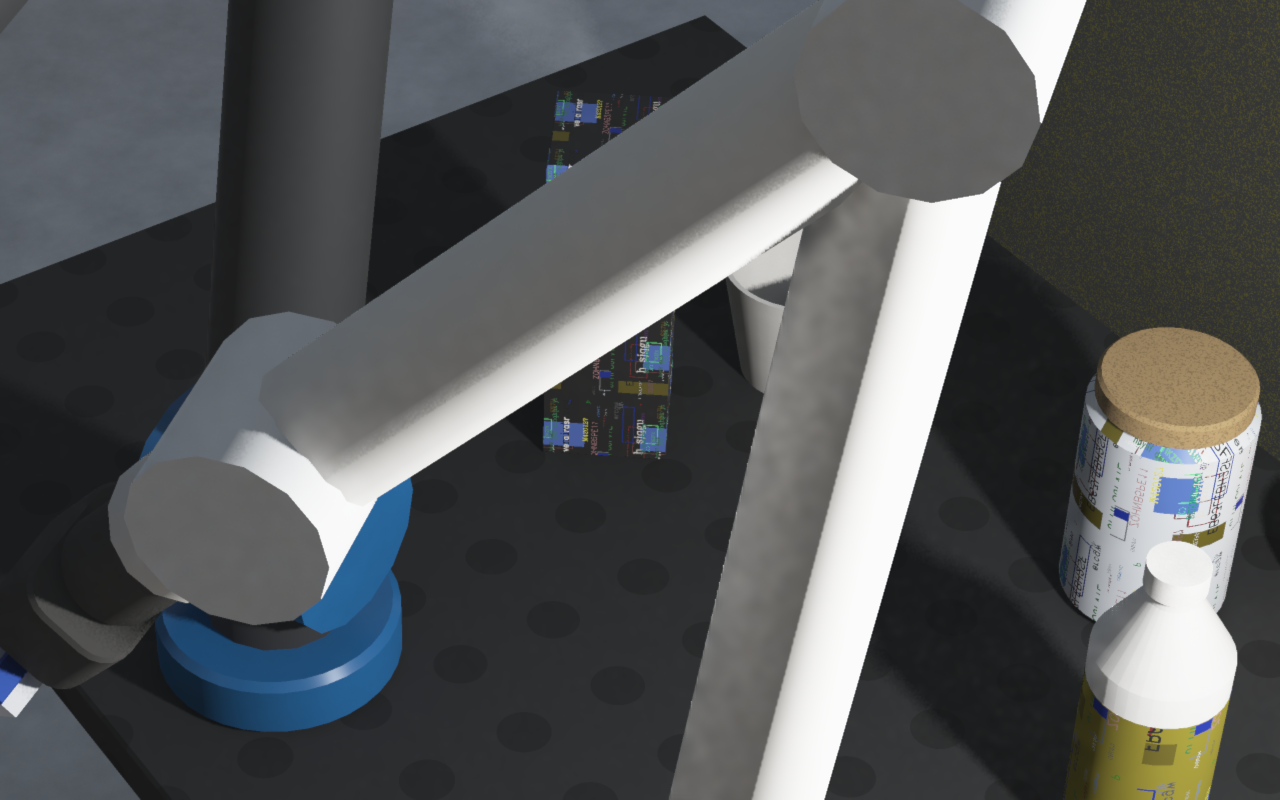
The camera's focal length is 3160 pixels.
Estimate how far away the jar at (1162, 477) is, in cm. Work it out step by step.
Physical size ~ 8.6 cm
Edge pixels: (1075, 464), (1246, 491)
Apparent size = sqrt((1246 - 1075)**2 + (491 - 464)**2) = 173 px
Distance from the camera = focal length * physical size / apparent size = 3160 * 8.6 / 173 = 157.1 cm
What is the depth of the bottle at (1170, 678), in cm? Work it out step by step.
Physical size ~ 6.6 cm
Edge pixels: (1085, 664), (1230, 689)
Apparent size = sqrt((1230 - 1085)**2 + (689 - 664)**2) = 147 px
Distance from the camera = focal length * physical size / apparent size = 3160 * 6.6 / 147 = 141.9 cm
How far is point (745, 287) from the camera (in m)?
1.789
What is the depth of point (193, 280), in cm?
184.6
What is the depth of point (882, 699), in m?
1.602
